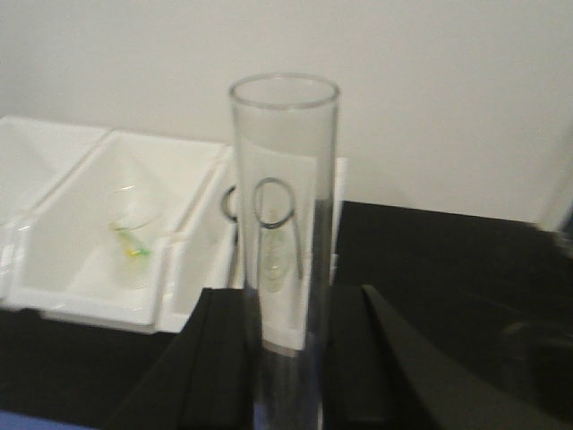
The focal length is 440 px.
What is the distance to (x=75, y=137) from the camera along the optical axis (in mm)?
595

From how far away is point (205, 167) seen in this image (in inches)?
21.48

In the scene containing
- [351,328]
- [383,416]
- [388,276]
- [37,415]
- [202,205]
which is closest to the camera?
[383,416]

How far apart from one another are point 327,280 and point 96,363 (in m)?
0.437

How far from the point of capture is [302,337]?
0.093 m

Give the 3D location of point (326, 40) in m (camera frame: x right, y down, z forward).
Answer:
(0.048, -0.191, 0.531)

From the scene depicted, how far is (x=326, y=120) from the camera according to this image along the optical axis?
91 mm

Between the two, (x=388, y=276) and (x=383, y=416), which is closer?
(x=383, y=416)

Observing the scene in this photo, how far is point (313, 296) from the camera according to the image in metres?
0.093

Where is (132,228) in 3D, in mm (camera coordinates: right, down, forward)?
(-195, 35, 569)

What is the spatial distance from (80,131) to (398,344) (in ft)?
2.016

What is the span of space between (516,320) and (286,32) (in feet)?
1.413

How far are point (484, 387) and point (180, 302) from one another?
1.346 feet

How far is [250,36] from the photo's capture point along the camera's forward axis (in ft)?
1.777

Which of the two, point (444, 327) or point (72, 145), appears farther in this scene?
point (72, 145)

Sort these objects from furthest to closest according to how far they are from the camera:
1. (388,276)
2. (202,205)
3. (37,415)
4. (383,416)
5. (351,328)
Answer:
(388,276) → (202,205) → (37,415) → (351,328) → (383,416)

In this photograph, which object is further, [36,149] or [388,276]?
[36,149]

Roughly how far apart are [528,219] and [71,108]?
670mm

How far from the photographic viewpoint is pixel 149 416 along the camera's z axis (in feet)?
0.222

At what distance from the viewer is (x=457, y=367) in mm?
77

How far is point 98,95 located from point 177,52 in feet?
0.459

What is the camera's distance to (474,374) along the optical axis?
0.466 meters

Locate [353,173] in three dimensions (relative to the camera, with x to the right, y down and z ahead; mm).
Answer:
(97, -40, 640)
